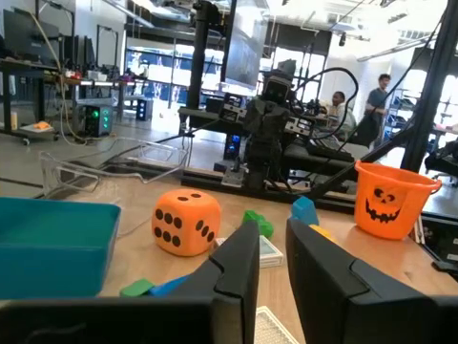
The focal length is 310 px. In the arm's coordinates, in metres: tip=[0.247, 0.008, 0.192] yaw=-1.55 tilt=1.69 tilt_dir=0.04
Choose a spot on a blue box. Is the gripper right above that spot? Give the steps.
Blue box: at (24, 247)
Where the gripper would land: below the picture
Offset right in the picture ≈ -0.211 m
Offset up in the picture ≈ 0.179 m
Picture right, in the arm's axes = (cos(yaw), sin(yaw)) = (cos(-1.55), sin(-1.55)) = (0.021, -1.000)
Picture up, in the arm's axes = (-sin(yaw), cos(yaw)) = (1.000, 0.021)
Move = offset right × picture right + offset up × picture up = -0.211 × (0.021, -1.000) + 0.179 × (1.000, 0.021) = (0.175, 0.215) m
Goal = tip + move = (0.247, 0.008) + (0.175, 0.215) = (0.422, 0.223) m
Distance to move = √(0.175² + 0.215²) = 0.277 m
Lined up (within 0.02 m)? 0.277 ≥ 0.02, so no
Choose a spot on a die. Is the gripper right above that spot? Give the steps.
Die: at (187, 209)
Where the gripper would land: below the picture
Offset right in the picture ≈ -0.071 m
Offset up in the picture ≈ 0.316 m
Picture right, in the arm's axes = (cos(yaw), sin(yaw)) = (cos(-1.55), sin(-1.55)) = (0.021, -1.000)
Picture up, in the arm's axes = (-sin(yaw), cos(yaw)) = (1.000, 0.021)
Move = offset right × picture right + offset up × picture up = -0.071 × (0.021, -1.000) + 0.316 × (1.000, 0.021) = (0.315, 0.078) m
Goal = tip + move = (0.247, 0.008) + (0.315, 0.078) = (0.562, 0.086) m
Distance to move = √(0.315² + 0.078²) = 0.325 m
Lined up (within 0.02 m)? 0.325 ≥ 0.02, so no
